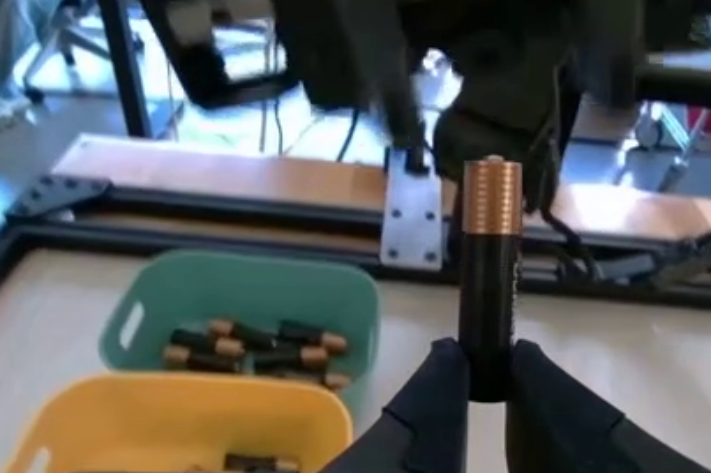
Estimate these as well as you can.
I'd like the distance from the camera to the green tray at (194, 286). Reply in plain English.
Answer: In this image, the depth of the green tray at (194, 286) is roughly 38.7cm.
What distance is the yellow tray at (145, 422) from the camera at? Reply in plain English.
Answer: Relative to the camera, the yellow tray at (145, 422) sits at a depth of 32.1cm.
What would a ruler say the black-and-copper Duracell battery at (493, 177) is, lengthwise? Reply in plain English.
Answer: Along its longest axis, the black-and-copper Duracell battery at (493, 177) measures 4.2cm.
